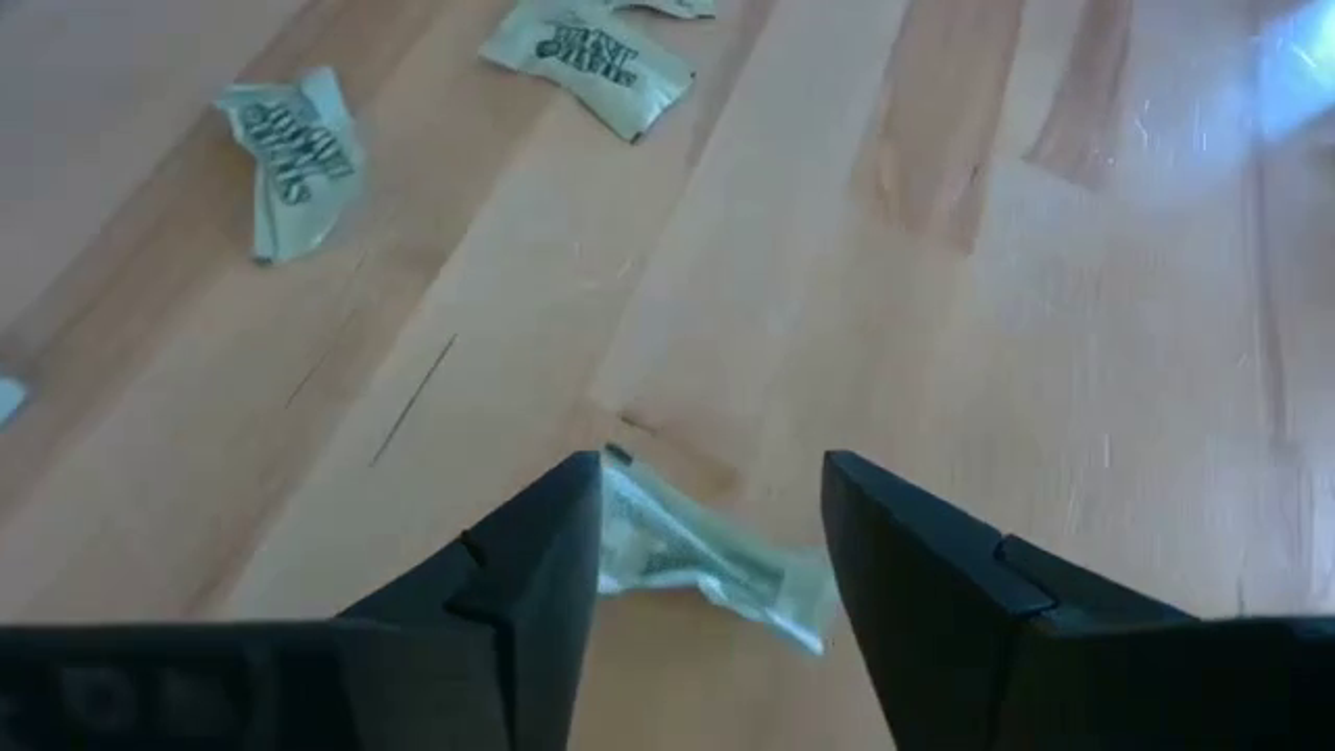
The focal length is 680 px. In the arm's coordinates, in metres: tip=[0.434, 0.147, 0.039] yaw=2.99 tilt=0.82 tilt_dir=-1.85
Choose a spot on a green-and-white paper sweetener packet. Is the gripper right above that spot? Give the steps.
Green-and-white paper sweetener packet: pixel (288, 117)
Where the gripper would land: (687, 543)
Offset right in the picture: about -0.101 m
Offset up in the picture: about 0.101 m
Picture right, in the arm's axes = (cos(yaw), sin(yaw)) = (cos(2.99), sin(2.99)) = (-0.989, 0.151)
Picture up, in the arm's axes = (-sin(yaw), cos(yaw)) = (-0.151, -0.989)
Move = offset right * picture right + offset up * picture up = -0.101 * (-0.989, 0.151) + 0.101 * (-0.151, -0.989) = (0.085, -0.115) m
Target = tip + move = (0.434, 0.147) + (0.085, -0.115) = (0.519, 0.032) m
Length of the move = sqrt(0.085^2 + (-0.115)^2) = 0.143 m
Lined up (within 0.02 m)? 0.143 >= 0.02, so no
